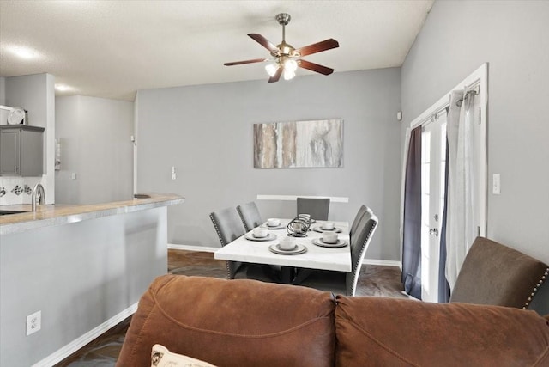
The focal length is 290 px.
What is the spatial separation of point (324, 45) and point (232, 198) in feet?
9.67

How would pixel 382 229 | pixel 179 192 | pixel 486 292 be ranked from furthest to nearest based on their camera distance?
pixel 179 192 → pixel 382 229 → pixel 486 292

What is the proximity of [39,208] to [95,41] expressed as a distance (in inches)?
82.5

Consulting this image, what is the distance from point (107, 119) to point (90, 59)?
234cm

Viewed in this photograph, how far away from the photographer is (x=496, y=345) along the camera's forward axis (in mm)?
763

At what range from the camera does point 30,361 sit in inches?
69.5

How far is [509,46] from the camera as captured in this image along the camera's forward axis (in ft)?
4.53

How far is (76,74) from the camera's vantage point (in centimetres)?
443

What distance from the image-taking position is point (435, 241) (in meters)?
2.58

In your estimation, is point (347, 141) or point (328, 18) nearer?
point (328, 18)

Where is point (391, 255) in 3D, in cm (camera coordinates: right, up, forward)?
(171, -105, 416)

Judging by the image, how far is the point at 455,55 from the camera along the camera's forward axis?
206 centimetres

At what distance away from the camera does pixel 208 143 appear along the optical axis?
15.8 ft

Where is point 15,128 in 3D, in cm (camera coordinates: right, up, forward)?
(-383, 81, 422)

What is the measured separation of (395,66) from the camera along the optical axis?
4.05 m

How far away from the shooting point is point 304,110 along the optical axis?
4395 millimetres

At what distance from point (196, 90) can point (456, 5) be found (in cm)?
388

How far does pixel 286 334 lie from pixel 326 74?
2556mm

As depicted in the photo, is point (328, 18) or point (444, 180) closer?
point (444, 180)

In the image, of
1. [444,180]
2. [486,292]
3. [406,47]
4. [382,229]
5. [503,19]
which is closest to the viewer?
[486,292]

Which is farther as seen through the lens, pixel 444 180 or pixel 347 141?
pixel 347 141

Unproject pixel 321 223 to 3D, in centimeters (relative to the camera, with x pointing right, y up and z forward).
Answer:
(53, -46, 322)

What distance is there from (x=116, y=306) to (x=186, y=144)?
3.02m
